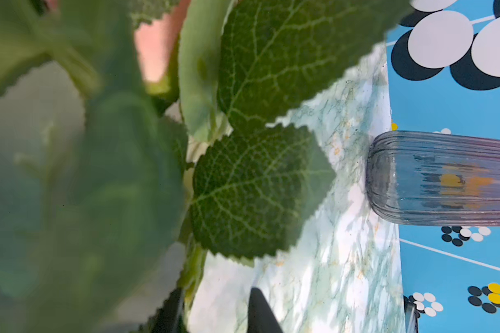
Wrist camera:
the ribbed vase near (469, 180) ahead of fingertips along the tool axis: 16.4 cm.
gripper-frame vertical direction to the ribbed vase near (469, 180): Down.
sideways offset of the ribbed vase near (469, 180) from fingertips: Right by 25.3 cm.
